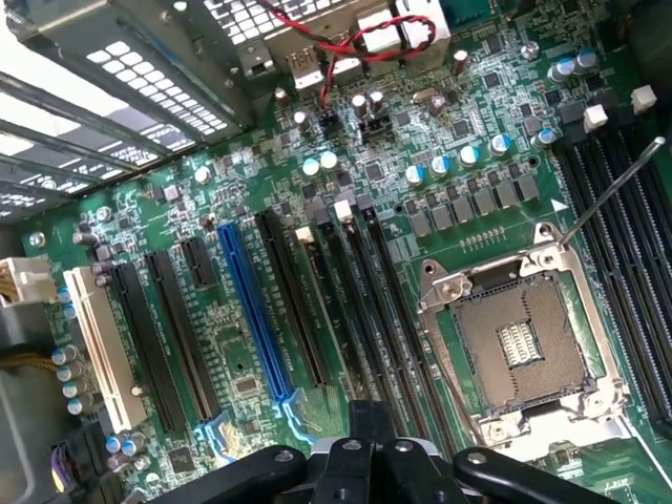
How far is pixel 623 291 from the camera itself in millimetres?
188

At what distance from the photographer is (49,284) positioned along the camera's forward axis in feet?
0.72

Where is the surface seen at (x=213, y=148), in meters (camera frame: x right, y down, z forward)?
(-0.063, -0.056, 0.214)

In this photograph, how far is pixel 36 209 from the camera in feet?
0.72

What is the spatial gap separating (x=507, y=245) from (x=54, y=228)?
0.783ft

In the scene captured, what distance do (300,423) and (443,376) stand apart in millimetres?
73

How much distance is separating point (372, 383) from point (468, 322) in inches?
2.19

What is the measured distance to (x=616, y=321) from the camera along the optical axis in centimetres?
19.0

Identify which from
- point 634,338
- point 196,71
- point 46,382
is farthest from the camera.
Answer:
point 46,382

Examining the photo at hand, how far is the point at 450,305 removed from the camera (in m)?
0.20

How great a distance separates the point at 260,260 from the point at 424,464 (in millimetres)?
142

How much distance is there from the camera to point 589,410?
189 millimetres

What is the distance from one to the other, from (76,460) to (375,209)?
0.19 m

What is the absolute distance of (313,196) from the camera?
0.683 feet

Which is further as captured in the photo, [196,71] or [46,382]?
[46,382]

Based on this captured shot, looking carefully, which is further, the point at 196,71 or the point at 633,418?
the point at 633,418

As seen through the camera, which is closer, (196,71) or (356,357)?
(196,71)

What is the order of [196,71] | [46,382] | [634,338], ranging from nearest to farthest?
[196,71] → [634,338] → [46,382]

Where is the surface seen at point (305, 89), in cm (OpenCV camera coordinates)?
(-1.4, -7.9, 19.4)

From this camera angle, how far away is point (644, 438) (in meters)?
0.19

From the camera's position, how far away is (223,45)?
0.17 m

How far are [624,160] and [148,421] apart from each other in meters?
0.27

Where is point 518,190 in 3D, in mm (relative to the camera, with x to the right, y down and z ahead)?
(86, -31, 193)
